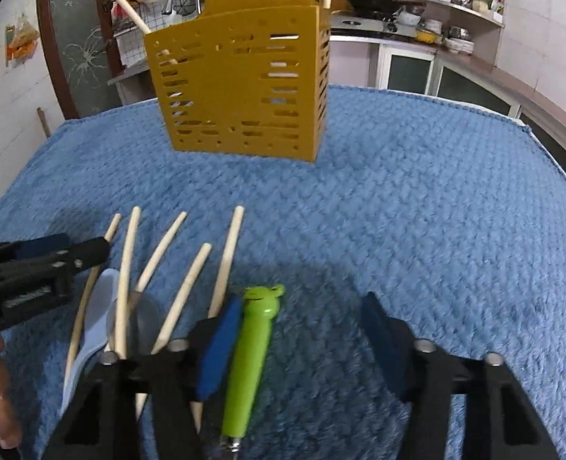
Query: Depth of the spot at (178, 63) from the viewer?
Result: 166 mm.
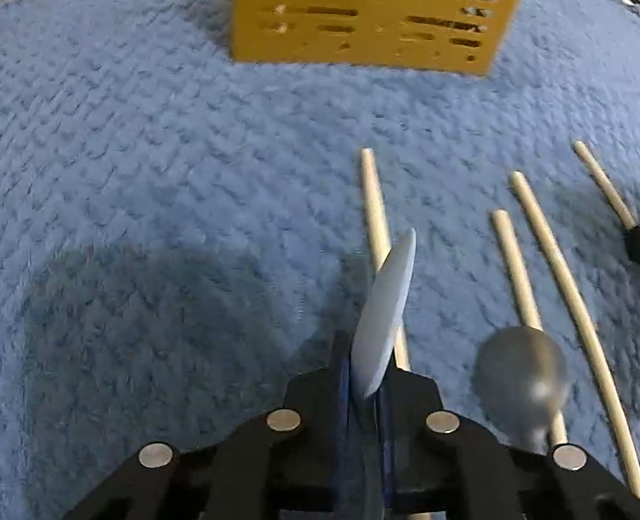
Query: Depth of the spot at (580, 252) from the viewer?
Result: 165 mm.
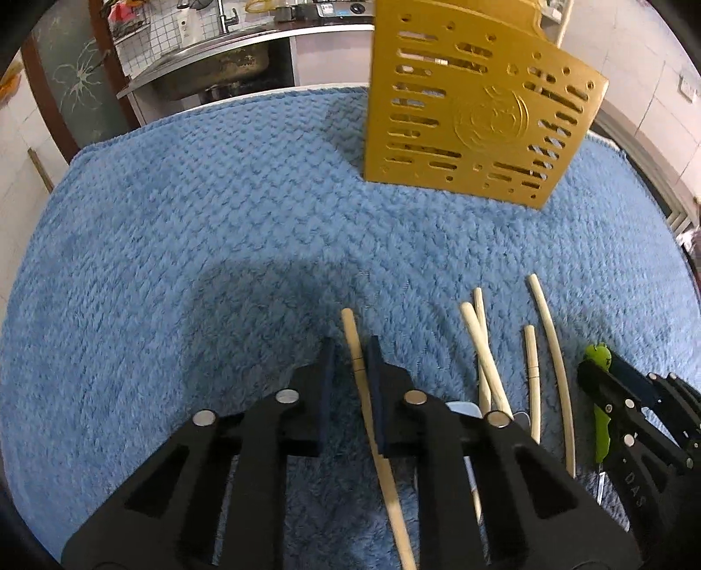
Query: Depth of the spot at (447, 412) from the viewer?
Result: 68 mm.
